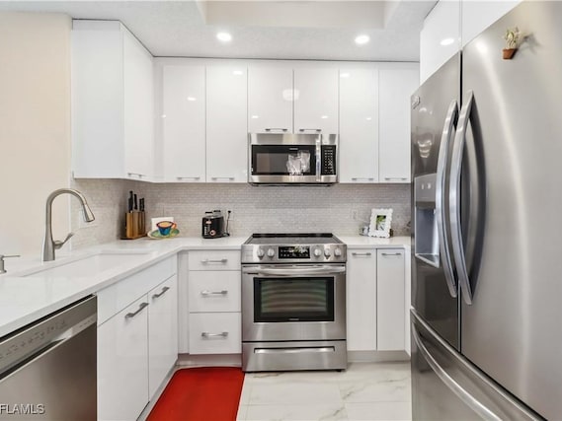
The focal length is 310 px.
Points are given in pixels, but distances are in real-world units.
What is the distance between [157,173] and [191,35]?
1.11 metres

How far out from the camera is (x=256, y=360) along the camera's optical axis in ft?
7.67

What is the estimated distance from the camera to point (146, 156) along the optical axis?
100 inches

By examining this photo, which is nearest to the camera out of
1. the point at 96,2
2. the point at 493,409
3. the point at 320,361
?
the point at 493,409

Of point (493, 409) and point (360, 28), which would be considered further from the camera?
point (360, 28)

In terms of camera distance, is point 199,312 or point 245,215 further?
point 245,215

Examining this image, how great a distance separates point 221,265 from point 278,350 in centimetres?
77

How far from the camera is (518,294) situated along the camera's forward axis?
74 cm

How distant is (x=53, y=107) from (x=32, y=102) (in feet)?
0.35

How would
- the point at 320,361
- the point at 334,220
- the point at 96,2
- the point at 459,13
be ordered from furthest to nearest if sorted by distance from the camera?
the point at 334,220, the point at 320,361, the point at 96,2, the point at 459,13

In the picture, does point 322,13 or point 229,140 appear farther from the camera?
point 229,140

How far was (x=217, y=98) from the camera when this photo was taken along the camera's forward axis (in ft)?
8.85

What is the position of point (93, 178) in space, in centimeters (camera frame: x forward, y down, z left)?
(230, -23, 134)

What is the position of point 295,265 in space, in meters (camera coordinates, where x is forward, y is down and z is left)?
(2.35, 0.42, -0.12)

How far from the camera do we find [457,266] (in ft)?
2.98

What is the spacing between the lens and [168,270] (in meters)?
2.16

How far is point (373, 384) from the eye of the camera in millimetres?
2178

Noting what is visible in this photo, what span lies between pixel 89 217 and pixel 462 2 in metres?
2.03

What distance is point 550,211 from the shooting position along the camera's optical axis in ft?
2.15

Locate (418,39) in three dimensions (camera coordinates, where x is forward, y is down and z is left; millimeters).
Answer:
(2308, -1284, -1035)

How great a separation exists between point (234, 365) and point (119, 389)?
1.13m

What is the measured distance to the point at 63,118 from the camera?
207cm

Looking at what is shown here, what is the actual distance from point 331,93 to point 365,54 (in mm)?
409
